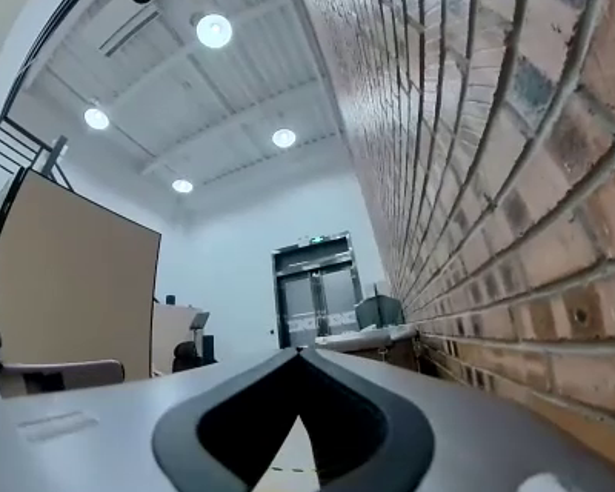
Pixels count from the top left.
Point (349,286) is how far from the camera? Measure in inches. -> That's 187.0 inches.
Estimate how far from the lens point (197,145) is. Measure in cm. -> It's roughly 540.2 centimeters from the lens.
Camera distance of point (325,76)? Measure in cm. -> 403.3 centimeters from the camera.
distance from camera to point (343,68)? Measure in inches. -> I'd estimate 47.8 inches.
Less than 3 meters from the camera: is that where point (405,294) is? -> yes
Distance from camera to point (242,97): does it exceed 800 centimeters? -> no
